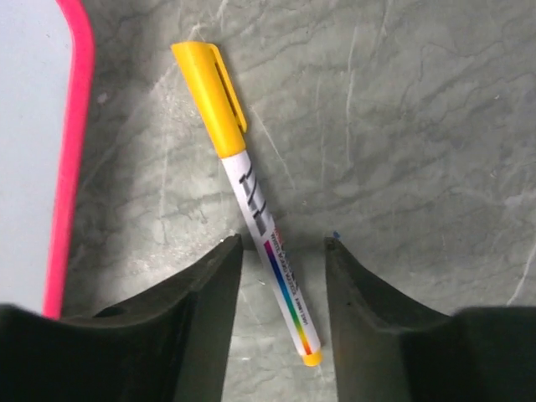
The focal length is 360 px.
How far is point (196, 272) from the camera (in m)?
0.103
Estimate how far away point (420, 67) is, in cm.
12.9
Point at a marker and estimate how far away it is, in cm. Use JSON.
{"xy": [201, 64], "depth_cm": 12.4}
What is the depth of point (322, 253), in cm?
15.4
